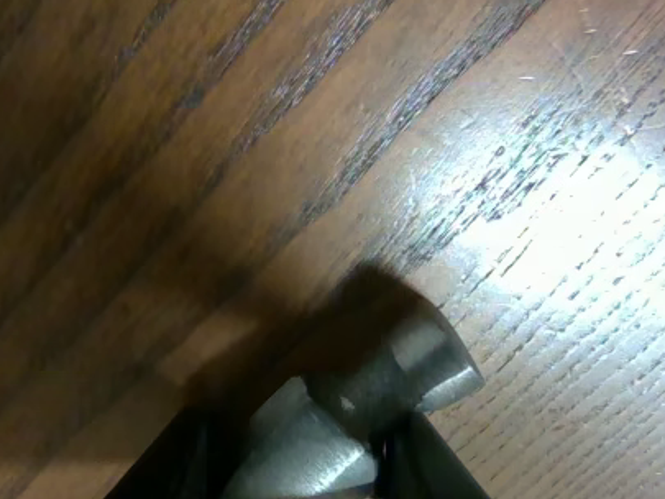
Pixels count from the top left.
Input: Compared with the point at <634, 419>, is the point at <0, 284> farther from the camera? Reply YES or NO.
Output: NO
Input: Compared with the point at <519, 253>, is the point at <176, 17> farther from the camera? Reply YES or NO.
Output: NO
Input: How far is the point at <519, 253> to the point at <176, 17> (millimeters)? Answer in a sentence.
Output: It's about 64 mm.
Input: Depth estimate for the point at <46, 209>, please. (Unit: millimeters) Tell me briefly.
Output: About 76 mm from the camera.
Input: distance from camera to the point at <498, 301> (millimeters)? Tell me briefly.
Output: About 94 mm from the camera.
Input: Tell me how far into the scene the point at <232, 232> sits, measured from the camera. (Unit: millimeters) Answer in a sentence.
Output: I'd estimate 82 mm.
